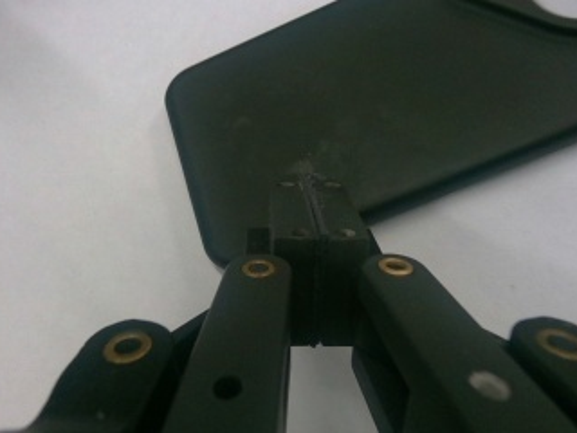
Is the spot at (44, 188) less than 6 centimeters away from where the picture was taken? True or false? False
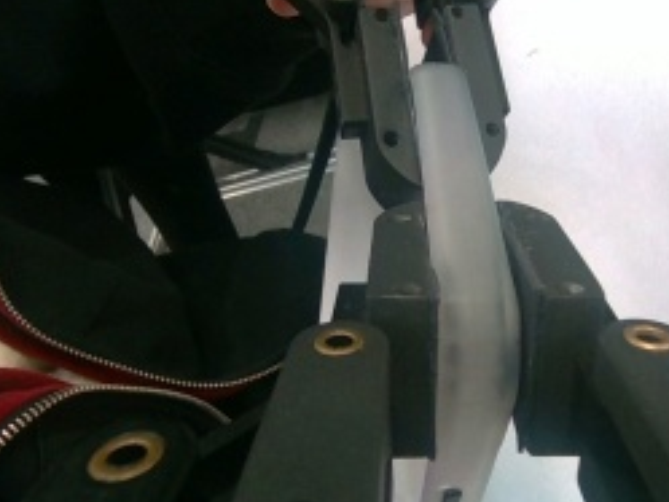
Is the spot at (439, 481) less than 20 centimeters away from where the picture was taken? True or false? True
